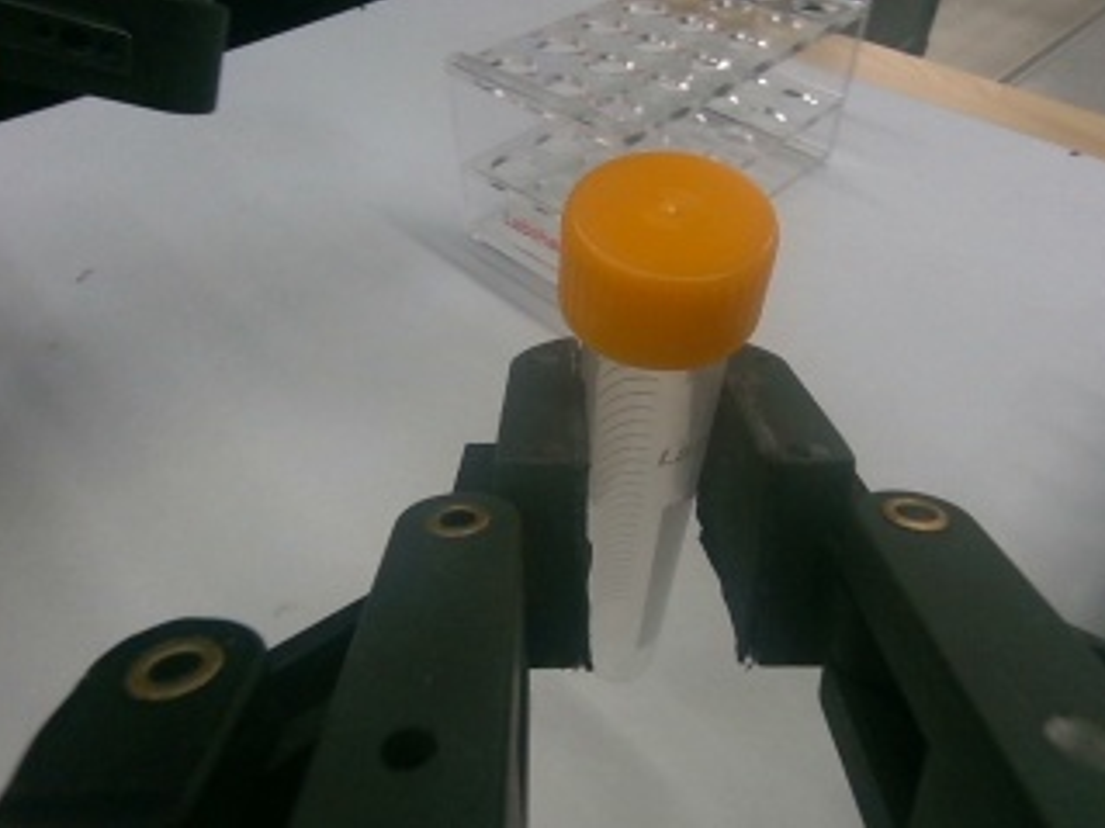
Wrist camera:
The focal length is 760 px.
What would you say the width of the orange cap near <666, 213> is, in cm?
1.9 cm
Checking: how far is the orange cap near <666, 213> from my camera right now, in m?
0.069 m
